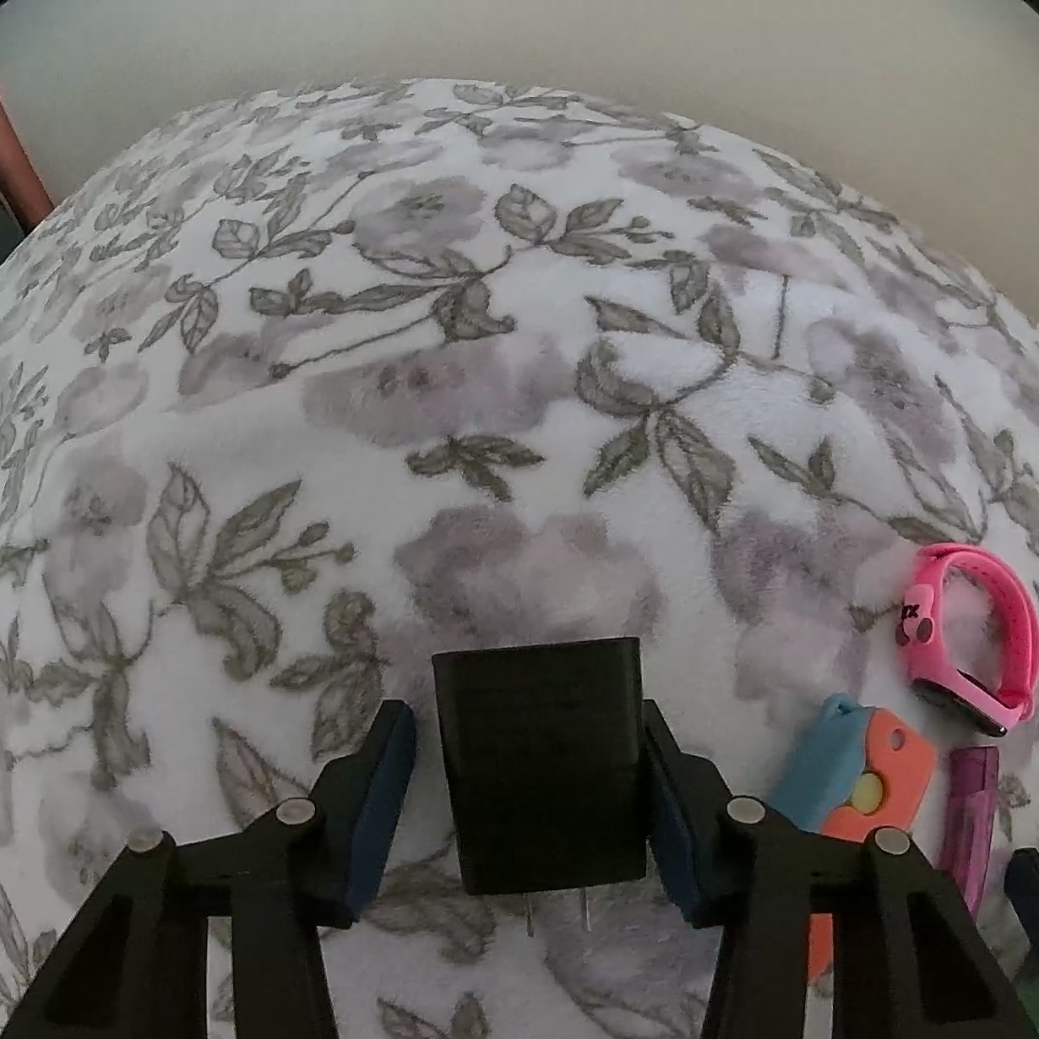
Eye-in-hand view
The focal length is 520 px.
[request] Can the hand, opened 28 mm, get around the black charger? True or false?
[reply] false
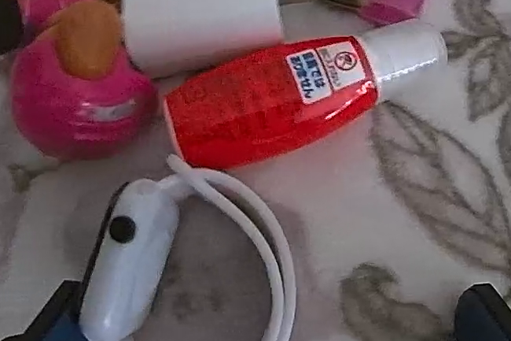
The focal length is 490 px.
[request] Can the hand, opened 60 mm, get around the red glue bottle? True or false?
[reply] true
